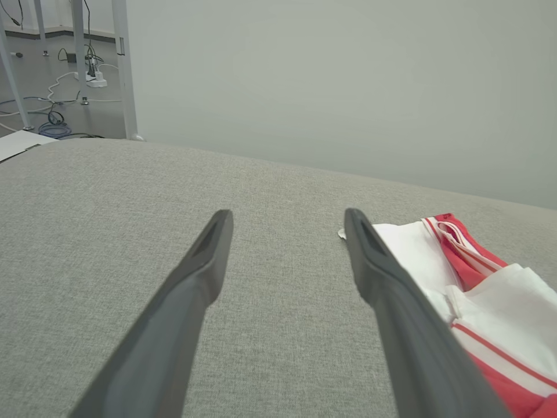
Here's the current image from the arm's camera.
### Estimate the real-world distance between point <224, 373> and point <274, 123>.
54.4 cm

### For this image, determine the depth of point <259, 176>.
38.6 cm

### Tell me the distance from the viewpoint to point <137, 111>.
64.3 cm

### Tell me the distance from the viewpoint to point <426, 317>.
6.5 cm

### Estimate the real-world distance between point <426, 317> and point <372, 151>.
64.7 cm

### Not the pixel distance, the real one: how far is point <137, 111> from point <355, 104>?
49.6 cm

